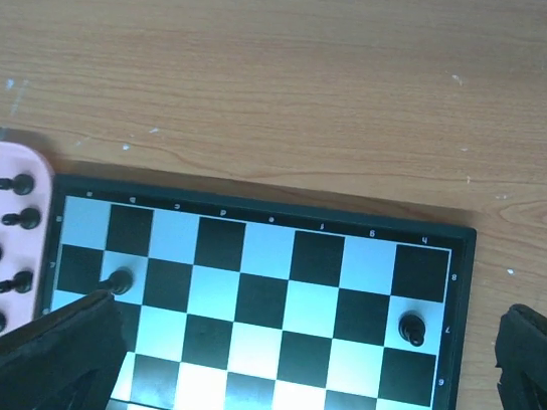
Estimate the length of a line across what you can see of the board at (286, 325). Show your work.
True size ≈ 27.6 cm
Edges: (41, 293), (461, 348)
Size in pixels = sqrt((461 - 41)^2 + (348 - 293)^2) = 424 px
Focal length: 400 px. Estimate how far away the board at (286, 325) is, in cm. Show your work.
Distance = focal length * true size / size in pixels = 400 * 27.6 / 424 = 26.0 cm
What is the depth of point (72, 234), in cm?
26.5
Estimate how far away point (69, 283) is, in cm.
26.4
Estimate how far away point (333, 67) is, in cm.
26.6
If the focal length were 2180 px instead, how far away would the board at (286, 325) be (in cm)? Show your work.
Distance = focal length * true size / size in pixels = 2180 * 27.6 / 424 = 141.9 cm
